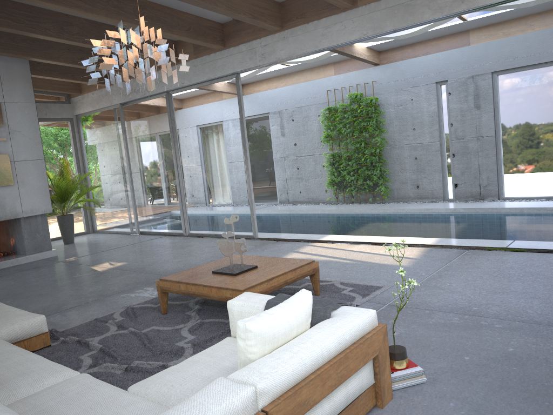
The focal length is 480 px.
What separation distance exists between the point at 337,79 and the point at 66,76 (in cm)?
590

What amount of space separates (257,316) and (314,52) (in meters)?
5.33

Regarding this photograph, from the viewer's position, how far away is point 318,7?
646 cm

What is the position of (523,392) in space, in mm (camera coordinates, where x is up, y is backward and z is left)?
(-968, -2514, -1297)

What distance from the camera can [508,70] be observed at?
9012 millimetres

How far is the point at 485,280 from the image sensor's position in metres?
4.49

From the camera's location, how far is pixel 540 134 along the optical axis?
8875 millimetres

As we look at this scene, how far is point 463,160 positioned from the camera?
9764 millimetres

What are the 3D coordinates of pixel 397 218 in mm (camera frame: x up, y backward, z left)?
(-200, -9073, -2287)

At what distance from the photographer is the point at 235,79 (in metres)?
7.84

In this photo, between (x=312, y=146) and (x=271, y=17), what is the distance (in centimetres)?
556

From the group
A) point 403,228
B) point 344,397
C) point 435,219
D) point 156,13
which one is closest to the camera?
point 344,397

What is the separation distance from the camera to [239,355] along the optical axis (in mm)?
2135

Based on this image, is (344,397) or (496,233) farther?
(496,233)

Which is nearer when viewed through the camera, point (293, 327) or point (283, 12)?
point (293, 327)

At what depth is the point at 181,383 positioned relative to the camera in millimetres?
2346

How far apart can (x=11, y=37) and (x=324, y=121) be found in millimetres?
6691

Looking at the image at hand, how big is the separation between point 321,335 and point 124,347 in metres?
2.10

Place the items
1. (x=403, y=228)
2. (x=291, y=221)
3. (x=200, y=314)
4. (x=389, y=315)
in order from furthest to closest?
1. (x=291, y=221)
2. (x=403, y=228)
3. (x=200, y=314)
4. (x=389, y=315)

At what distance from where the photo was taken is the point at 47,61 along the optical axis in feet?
25.8

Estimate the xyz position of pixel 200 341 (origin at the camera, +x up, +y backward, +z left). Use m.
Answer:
(-1.01, -3.63, 0.58)

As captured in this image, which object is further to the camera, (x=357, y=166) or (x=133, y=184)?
(x=357, y=166)

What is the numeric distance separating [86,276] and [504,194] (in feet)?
25.4
